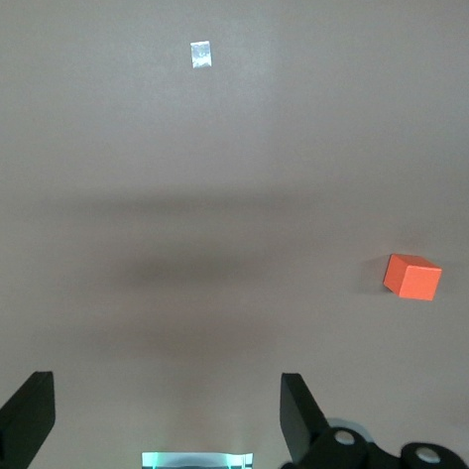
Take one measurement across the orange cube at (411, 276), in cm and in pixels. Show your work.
True span ≈ 6.6 cm
Opposite edges: (406, 298), (417, 255)
Apparent span = √((417 − 406)² + (298 − 255)²) = 44 px
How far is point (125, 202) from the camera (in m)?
0.544
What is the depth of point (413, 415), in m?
0.652
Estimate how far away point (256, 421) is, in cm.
65.4
